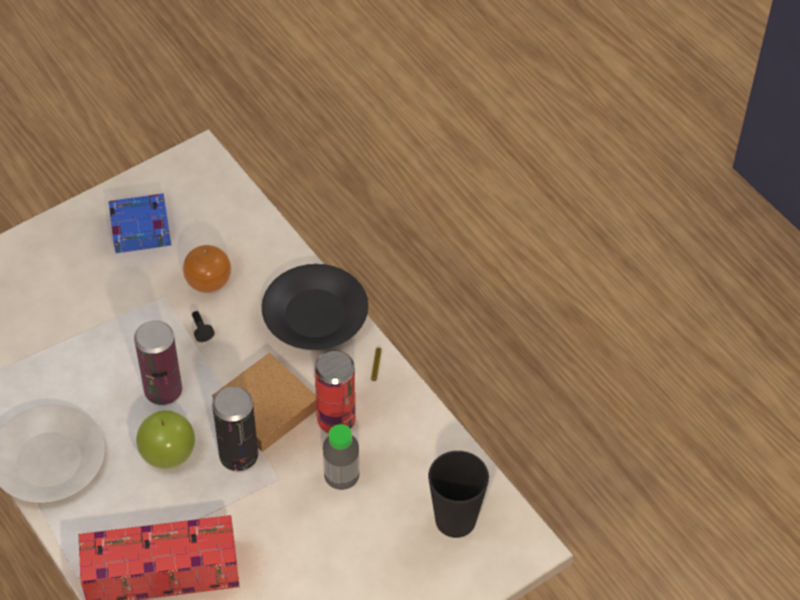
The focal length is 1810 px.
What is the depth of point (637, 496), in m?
3.151
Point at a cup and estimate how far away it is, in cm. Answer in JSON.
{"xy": [457, 485], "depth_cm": 237.3}
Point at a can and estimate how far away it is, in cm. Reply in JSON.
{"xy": [335, 390], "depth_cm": 237.2}
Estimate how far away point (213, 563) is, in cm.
226.8
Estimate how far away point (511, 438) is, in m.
3.219
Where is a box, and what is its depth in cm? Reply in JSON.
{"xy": [274, 399], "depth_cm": 246.3}
